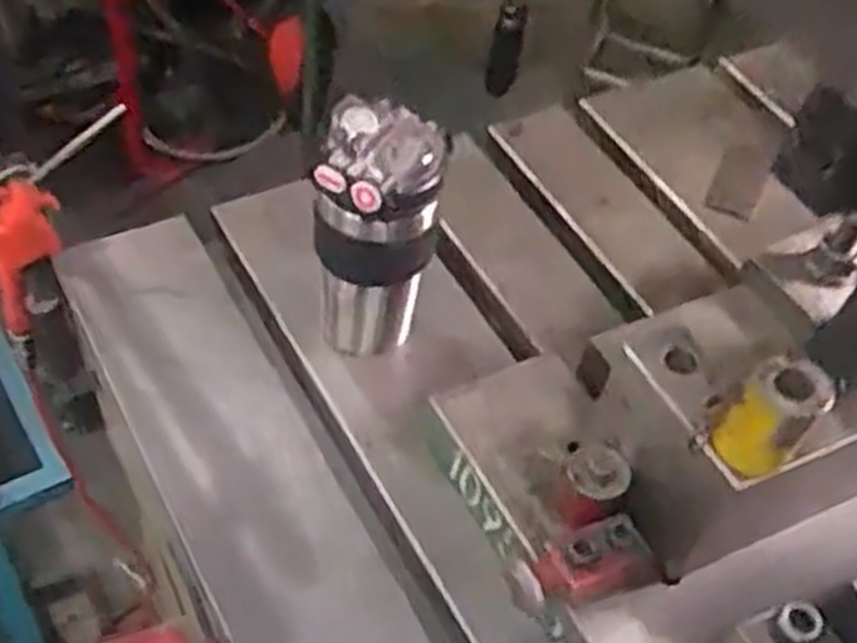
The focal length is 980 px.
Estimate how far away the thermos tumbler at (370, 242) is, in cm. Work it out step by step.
Edges: (388, 100), (352, 357)
Actual size ≈ 17.9 cm
Apparent size = √((388 − 352)² + (357 − 100)²) = 260 px
Depth = focal length × actual size / apparent size = 980 × 17.9 / 260 = 67.5 cm
